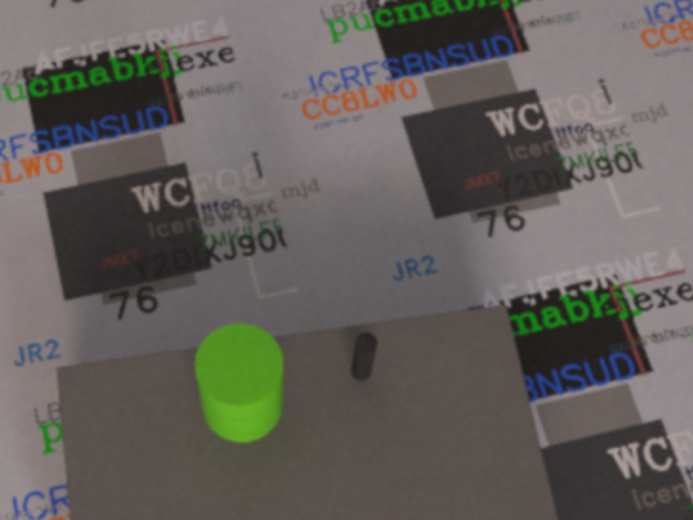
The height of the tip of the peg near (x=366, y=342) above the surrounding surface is 2.9cm.
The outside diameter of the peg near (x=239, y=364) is 2.9cm.
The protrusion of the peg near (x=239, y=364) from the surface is 4.0cm.
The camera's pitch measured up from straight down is 26°.
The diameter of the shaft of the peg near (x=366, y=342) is 0.7cm.
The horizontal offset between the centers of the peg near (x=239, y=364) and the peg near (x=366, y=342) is 4.5cm.
